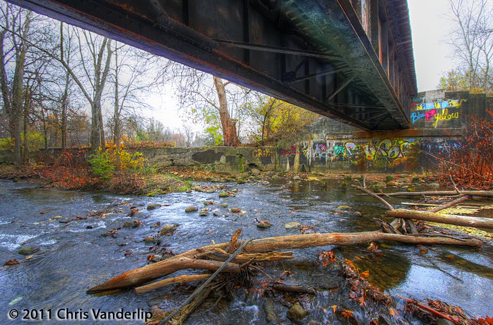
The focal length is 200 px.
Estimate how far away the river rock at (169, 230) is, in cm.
391.4
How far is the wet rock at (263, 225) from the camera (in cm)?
403.5
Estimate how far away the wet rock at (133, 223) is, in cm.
426.6
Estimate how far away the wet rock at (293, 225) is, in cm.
401.2
